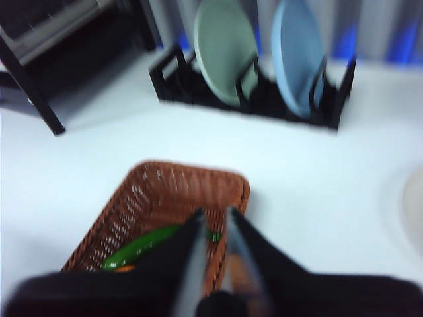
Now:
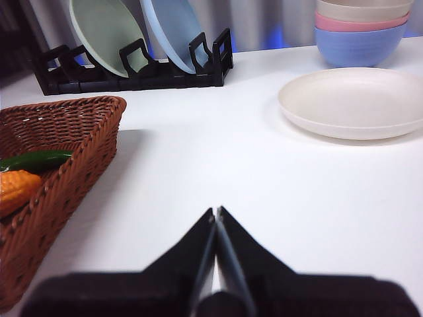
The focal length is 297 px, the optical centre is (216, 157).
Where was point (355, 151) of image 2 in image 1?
out of view
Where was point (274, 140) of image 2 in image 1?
[392, 247]
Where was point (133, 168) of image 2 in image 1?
hidden
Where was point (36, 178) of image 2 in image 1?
hidden
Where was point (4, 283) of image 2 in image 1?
out of view
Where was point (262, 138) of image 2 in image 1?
[378, 238]
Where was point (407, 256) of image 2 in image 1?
out of view
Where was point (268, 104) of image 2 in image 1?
[388, 179]
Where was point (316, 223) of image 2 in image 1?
out of view
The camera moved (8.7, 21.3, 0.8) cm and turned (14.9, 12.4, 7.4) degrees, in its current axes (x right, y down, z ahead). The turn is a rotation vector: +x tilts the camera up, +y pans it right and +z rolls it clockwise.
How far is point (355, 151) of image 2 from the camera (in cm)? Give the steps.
Same point in image 1: out of view, so can't triangulate
Depth ≈ 33.6 cm
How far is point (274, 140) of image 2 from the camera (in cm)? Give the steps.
Same point in image 1: (392, 247)
Lens distortion: small
Without the rotation = (392, 247) rotated by (-14.9, -12.4, -7.4) degrees = (342, 305)
Disparity in y = 305 - 140 = 165 px
Pixels from centre = 305 - 157 = 148 px
Depth = (focal length * move down - pixels from centre * move ahead) / disparity = (297 * 21.3 - 148 * 0.8) / 165 = (6326.1 - 118.4) / 165 = 6207.7 / 165 = 37.6 cm
